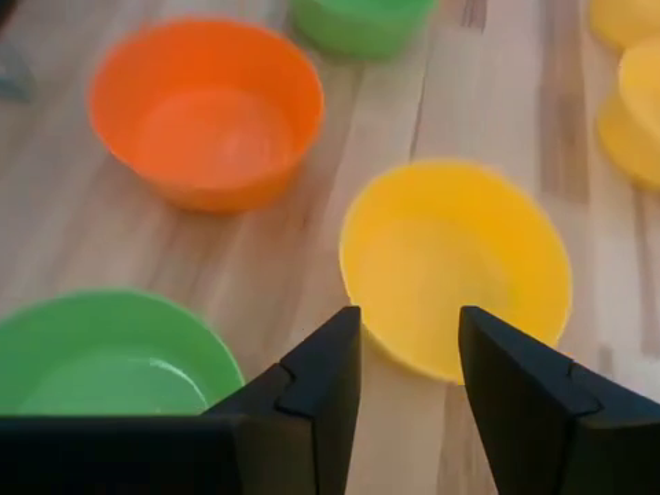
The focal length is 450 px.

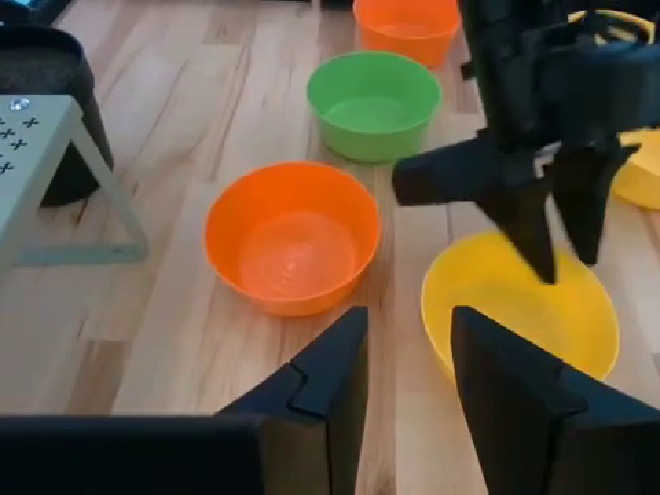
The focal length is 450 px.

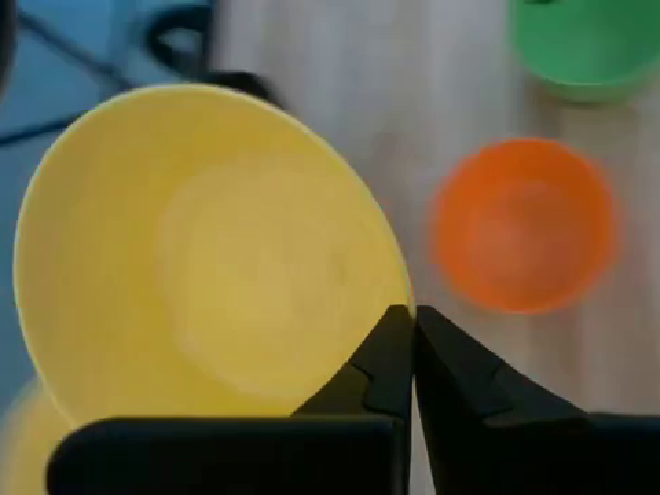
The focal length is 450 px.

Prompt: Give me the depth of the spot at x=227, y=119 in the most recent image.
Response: approximately 13.2 cm

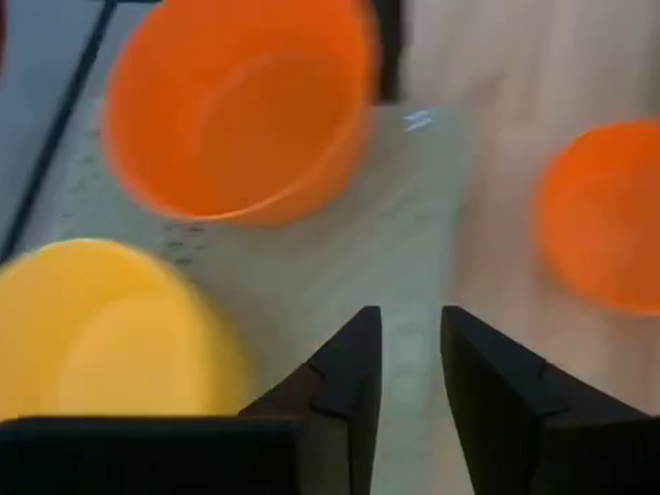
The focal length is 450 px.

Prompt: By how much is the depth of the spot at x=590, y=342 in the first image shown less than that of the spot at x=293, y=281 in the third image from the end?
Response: 8.1 cm

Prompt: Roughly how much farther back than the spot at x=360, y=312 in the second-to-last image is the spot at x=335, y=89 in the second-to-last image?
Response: approximately 29.8 cm

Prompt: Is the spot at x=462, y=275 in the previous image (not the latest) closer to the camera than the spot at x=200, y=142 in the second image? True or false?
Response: true

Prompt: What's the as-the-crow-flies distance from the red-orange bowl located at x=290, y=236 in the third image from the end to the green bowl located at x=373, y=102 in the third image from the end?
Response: approximately 18.1 cm

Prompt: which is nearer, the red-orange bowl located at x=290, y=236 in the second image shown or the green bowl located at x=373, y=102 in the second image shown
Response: the red-orange bowl

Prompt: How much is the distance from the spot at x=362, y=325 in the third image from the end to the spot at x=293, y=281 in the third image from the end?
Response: approximately 24.6 cm

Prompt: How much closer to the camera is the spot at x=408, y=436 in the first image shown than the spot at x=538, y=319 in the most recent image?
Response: 6.8 cm

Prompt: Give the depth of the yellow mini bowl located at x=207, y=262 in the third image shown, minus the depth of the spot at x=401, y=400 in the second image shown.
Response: -11.6 cm

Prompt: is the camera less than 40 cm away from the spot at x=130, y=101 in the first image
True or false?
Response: true

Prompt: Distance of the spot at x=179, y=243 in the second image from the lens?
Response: approximately 36.8 cm

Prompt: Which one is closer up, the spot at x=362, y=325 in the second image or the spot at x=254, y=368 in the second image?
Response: the spot at x=362, y=325 in the second image

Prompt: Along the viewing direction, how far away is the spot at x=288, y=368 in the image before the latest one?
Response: approximately 16.1 cm

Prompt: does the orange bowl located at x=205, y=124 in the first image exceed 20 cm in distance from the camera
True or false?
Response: true

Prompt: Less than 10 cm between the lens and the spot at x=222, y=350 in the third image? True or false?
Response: false

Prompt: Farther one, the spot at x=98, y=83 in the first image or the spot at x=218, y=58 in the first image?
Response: the spot at x=218, y=58 in the first image

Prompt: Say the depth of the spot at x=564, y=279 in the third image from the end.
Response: approximately 29.3 cm

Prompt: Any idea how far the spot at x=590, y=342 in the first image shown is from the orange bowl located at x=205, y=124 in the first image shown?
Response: approximately 27.6 cm

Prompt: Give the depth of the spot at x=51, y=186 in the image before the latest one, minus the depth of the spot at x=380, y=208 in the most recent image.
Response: -20.7 cm

